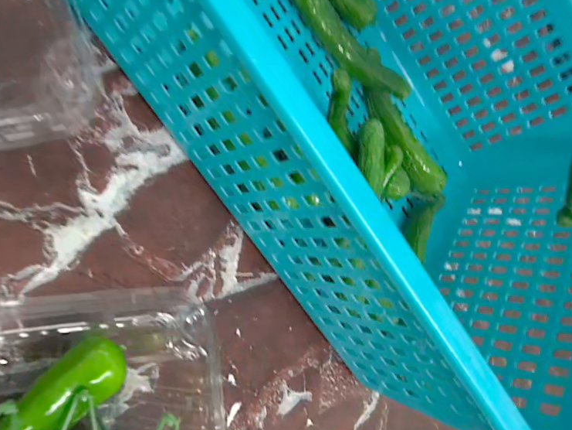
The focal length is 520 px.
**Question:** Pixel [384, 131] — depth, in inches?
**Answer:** 12.8 inches

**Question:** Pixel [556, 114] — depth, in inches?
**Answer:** 15.4 inches

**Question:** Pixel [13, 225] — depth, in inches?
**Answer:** 7.6 inches

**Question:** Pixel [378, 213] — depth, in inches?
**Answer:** 7.2 inches

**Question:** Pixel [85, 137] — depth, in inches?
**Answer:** 8.8 inches

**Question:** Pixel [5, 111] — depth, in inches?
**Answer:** 7.8 inches

